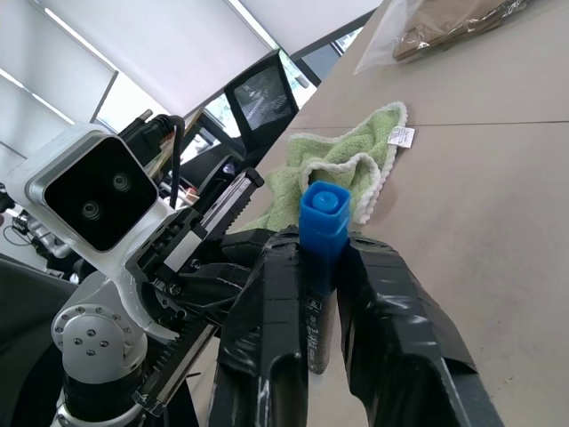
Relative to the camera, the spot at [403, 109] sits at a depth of 38.4 centimetres.
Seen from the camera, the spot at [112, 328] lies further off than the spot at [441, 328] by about 16.5 centimetres.
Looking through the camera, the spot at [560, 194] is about 20.9 centimetres away.
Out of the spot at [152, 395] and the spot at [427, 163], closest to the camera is the spot at [152, 395].
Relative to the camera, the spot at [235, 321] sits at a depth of 6.5 centimetres.
